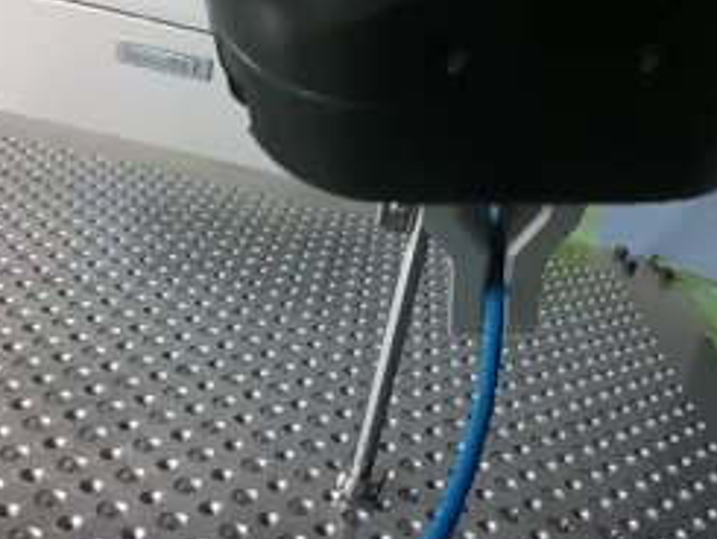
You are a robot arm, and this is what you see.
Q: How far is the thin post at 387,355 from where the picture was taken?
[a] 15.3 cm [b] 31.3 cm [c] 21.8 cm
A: [b]
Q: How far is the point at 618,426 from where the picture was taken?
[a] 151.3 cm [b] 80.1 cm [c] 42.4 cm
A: [c]
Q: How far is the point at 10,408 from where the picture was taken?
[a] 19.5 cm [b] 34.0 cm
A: [b]
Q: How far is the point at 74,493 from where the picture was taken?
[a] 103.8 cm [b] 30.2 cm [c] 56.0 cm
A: [b]
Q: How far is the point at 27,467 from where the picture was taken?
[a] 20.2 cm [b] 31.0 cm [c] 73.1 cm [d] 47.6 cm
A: [b]
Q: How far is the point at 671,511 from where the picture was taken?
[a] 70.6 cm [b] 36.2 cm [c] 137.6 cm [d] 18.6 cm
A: [b]
